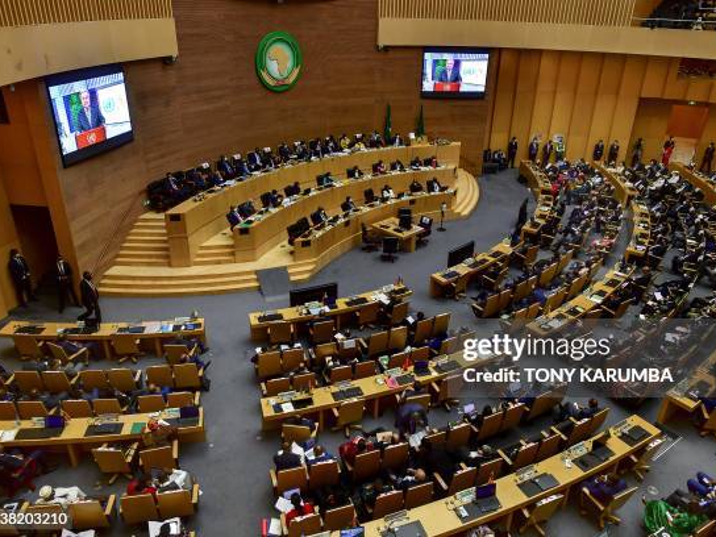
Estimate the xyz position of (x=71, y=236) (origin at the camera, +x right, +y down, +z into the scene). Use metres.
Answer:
(-6.38, -0.72, 12.73)

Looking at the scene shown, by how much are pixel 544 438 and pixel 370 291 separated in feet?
20.6

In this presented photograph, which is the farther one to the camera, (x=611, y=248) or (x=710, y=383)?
(x=611, y=248)

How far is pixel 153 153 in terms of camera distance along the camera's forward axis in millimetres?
15657

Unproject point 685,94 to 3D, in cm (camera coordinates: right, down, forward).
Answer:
(1403, -748, 2367)

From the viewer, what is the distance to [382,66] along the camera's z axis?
69.5 ft

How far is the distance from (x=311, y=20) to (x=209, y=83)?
14.8ft

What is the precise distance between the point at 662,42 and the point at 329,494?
70.9 feet

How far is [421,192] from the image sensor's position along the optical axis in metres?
18.7

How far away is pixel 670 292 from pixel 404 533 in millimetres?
9231

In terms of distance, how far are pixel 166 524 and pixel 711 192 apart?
67.8ft

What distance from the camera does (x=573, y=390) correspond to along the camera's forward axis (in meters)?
10.5

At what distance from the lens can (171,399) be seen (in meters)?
9.13

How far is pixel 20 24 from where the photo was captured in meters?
10.8

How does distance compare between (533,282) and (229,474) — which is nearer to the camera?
(229,474)

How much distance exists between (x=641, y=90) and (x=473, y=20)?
29.4 feet

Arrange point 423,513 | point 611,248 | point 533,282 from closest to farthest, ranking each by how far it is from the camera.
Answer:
1. point 423,513
2. point 533,282
3. point 611,248

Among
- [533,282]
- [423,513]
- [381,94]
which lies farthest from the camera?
[381,94]

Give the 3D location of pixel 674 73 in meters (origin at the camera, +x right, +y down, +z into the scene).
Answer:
(13.48, -8.32, 23.52)

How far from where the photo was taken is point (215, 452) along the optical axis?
8964 mm

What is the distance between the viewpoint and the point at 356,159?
19.5 meters

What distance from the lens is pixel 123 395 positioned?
31.1 ft

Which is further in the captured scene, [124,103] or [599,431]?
[124,103]
